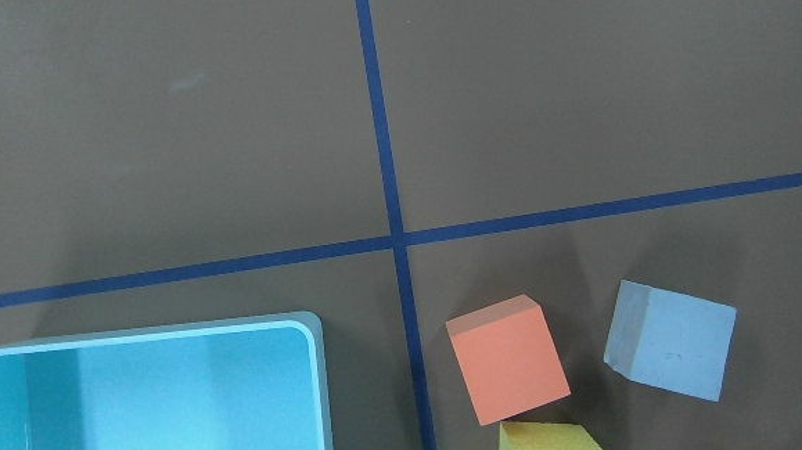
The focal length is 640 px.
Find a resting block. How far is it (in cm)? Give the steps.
Position in the image: (671, 337)
Opposite edges: (658, 386), (681, 293)
Apparent size = sqrt((681 - 658)^2 + (386 - 293)^2) = 96 px
Actual size: about 6.1 cm
Depth = focal length * actual size / apparent size = 640 * 6.1 / 96 = 40.7 cm
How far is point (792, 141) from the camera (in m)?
0.481
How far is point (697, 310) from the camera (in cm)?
41.6
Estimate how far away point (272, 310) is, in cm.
47.8
